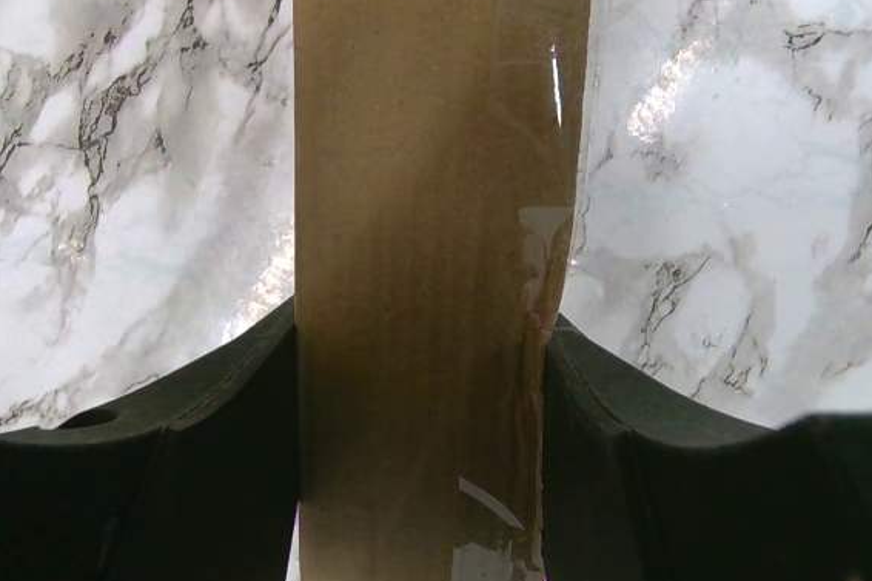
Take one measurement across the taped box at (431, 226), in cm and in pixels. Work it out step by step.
True size ~ 5.1 cm
Endpoints: (296, 226), (572, 226)
Size in pixels = 572 - 296 = 276 px
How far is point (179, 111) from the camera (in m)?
0.199
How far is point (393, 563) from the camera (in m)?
0.123
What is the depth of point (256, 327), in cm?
11.7
